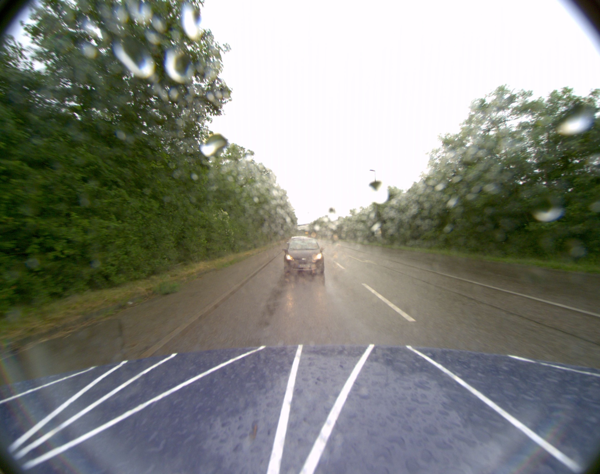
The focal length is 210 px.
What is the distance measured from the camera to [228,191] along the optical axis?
51.3ft

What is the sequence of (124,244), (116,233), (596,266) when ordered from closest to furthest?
(116,233), (124,244), (596,266)

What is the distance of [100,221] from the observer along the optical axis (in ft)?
18.1

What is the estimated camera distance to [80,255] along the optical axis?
16.4 ft

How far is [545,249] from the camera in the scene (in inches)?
370

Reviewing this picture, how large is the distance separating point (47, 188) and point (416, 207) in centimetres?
2409

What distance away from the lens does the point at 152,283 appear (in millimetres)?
6831

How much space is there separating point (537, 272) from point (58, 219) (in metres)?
15.0

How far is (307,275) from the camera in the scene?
8.18 meters

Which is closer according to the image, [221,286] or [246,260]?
[221,286]

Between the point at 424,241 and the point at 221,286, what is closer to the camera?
the point at 221,286

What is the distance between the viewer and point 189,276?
27.2ft

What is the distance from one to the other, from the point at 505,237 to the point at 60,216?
1964 cm

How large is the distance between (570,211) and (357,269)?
27.2 feet

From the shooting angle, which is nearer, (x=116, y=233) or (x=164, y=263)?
(x=116, y=233)

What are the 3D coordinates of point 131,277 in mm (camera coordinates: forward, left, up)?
(7257, 5833, -1315)

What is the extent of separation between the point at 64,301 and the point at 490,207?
58.6 feet

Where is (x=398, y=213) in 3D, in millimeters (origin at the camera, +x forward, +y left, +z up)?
(26276, -12142, 3273)

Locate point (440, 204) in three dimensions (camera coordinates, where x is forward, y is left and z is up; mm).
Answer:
(16470, -10920, 2720)

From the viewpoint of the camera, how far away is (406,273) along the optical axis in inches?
346

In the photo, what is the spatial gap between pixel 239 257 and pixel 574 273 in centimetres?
1612

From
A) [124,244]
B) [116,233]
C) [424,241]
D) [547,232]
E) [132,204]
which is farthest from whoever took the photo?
[424,241]

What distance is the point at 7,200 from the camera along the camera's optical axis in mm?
3780
